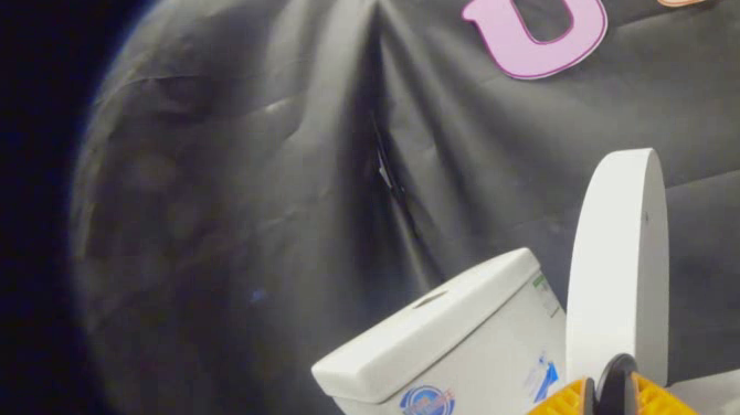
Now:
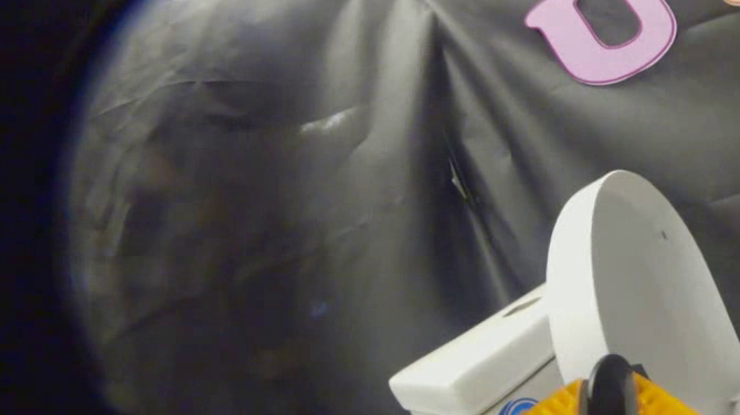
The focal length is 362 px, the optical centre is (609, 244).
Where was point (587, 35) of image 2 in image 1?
[519, 30]
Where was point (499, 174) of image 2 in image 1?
[424, 166]
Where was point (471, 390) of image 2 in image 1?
[375, 376]
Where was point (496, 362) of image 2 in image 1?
[394, 353]
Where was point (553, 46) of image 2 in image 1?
[486, 39]
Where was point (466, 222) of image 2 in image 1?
[391, 212]
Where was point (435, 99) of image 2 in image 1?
[368, 90]
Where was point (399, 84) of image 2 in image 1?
[335, 74]
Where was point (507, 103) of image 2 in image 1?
[436, 94]
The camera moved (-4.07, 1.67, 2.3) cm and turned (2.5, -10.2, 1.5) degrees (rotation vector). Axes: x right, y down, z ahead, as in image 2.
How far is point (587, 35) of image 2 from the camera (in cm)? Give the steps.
In image 1: (519, 30)
Lens distortion: too large to triangulate
Depth by eye ≈ 65.1 cm
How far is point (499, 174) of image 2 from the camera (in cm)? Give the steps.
In image 1: (424, 166)
Lens distortion: too large to triangulate
Depth by eye ≈ 71.8 cm
